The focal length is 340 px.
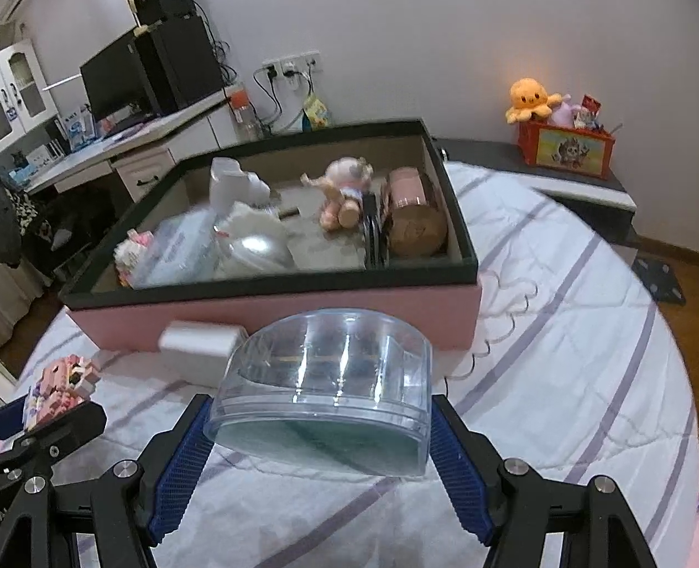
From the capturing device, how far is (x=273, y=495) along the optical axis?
134mm

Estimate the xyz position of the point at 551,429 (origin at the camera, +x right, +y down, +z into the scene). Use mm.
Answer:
(101, 68, 135)

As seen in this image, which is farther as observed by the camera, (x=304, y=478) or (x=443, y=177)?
(x=443, y=177)

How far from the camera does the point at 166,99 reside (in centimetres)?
98.8

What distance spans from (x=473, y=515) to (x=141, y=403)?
20.1cm

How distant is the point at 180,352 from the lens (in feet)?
0.548

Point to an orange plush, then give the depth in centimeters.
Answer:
[529, 98], 86.2 centimeters

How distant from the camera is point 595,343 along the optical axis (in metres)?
0.163

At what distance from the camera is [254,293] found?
0.166m

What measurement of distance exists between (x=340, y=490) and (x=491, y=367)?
0.099m

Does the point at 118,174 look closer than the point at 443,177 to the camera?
No

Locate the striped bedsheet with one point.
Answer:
[573, 349]

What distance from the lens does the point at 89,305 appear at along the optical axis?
0.187m

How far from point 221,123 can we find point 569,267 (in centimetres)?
129.8

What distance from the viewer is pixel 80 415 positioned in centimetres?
11.3

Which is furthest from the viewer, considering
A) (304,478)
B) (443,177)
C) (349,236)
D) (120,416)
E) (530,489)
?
(349,236)

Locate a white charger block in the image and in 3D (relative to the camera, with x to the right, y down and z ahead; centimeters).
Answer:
(203,347), at (-7.6, 3.2, 16.4)

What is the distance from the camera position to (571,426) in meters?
0.133

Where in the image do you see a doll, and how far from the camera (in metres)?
[344,192], 0.260 metres

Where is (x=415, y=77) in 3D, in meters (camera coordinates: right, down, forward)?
(0.256, -0.763, 1.076)

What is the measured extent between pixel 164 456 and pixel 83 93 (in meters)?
2.329
